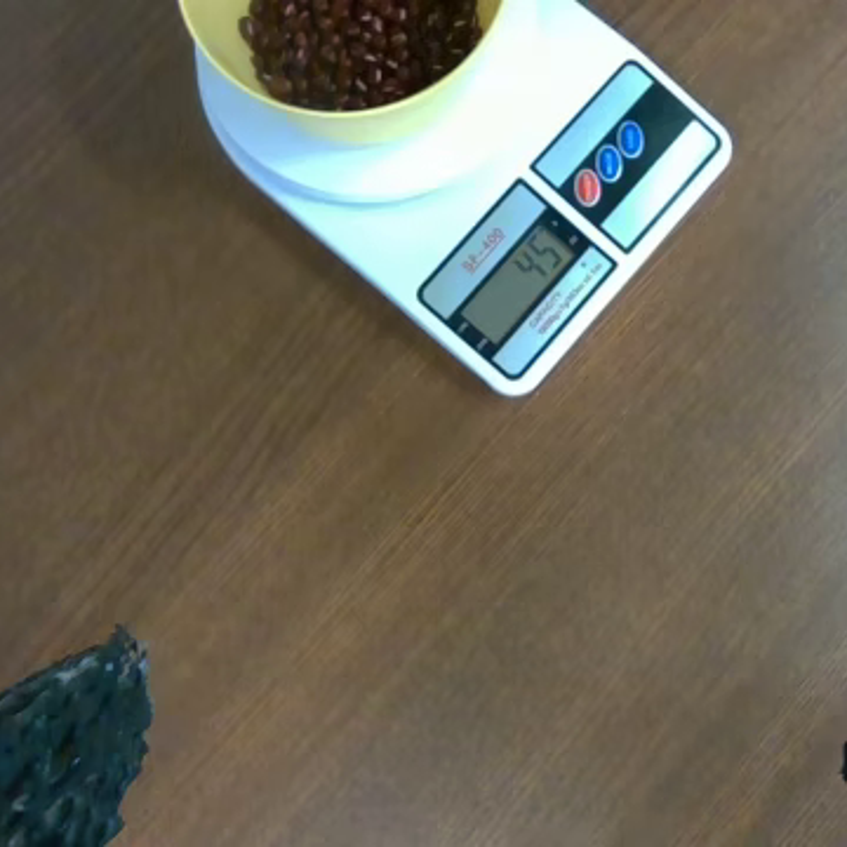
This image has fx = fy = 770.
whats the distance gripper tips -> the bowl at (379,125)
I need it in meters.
Approximately 0.233 m

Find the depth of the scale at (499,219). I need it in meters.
Approximately 0.319 m

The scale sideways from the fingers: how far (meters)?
Left: 0.005 m

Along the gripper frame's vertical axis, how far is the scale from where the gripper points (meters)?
Up: 0.009 m

